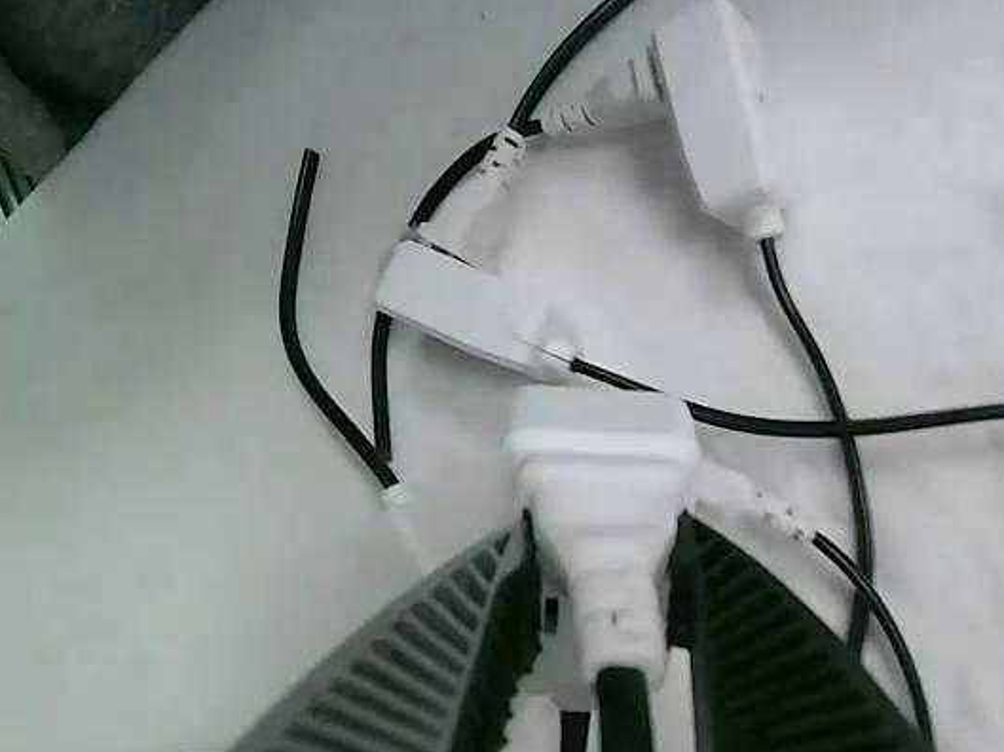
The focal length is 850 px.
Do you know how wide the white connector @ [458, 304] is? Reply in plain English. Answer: I'd put it at 2.2 cm.
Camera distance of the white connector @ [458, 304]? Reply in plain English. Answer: Around 23.8 cm.
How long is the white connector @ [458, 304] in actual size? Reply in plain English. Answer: Roughly 6.1 cm at its longest.
